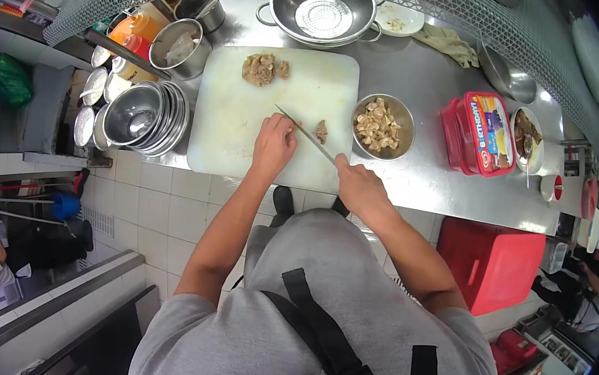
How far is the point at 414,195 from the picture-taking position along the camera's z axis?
0.536m

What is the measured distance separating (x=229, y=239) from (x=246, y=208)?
0.219 ft

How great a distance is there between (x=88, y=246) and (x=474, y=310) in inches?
124.26

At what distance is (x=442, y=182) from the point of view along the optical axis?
1.733ft

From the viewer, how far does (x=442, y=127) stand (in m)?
0.525

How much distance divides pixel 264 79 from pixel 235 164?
0.695 ft

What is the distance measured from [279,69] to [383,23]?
0.354 meters

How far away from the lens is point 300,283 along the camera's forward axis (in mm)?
231

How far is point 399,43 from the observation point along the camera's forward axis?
51.8 centimetres

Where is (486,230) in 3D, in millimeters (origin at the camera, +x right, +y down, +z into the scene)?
(984, 213, 880)

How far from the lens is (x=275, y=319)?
19.2 centimetres

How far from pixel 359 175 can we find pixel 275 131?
17.7 centimetres

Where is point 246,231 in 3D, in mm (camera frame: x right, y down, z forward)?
(-99, 81, 413)

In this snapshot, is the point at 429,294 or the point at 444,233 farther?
the point at 444,233

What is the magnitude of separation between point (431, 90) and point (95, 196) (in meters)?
2.419

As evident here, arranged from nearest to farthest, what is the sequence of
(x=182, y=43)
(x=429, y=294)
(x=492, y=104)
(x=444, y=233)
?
1. (x=429, y=294)
2. (x=492, y=104)
3. (x=182, y=43)
4. (x=444, y=233)

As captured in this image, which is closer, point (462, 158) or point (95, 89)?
point (462, 158)

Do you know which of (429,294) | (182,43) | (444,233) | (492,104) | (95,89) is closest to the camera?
(429,294)

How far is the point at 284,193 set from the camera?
1351 mm

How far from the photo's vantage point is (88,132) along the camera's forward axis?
0.584m

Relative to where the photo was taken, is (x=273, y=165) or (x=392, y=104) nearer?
(x=273, y=165)

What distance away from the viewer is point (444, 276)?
0.302m

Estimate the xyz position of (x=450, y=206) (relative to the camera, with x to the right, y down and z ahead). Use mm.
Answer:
(420, 49, 534)
